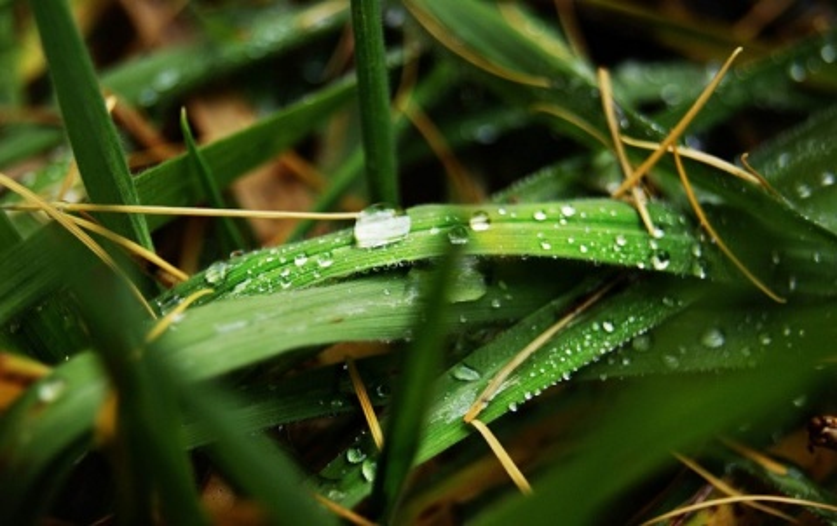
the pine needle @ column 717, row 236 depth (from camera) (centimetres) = 13.5
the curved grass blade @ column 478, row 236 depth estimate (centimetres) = 12.5
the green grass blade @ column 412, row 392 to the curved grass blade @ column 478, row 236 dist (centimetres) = 2.5
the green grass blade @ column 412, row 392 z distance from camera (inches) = 4.1
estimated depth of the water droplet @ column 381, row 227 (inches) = 4.9
